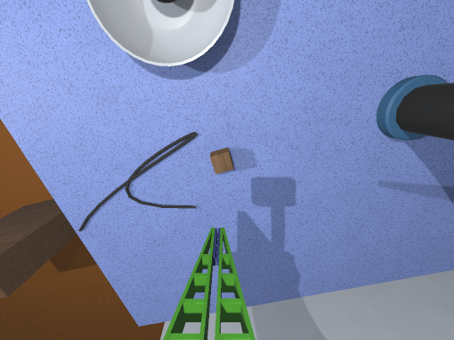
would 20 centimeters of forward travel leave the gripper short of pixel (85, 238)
no

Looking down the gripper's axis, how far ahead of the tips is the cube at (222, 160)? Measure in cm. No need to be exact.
14 centimeters

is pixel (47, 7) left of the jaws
yes

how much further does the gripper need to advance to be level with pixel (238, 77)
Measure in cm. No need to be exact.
17 centimeters

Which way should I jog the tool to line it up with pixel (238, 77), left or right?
right

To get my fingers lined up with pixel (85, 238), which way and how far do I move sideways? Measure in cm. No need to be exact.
left: 27 centimeters

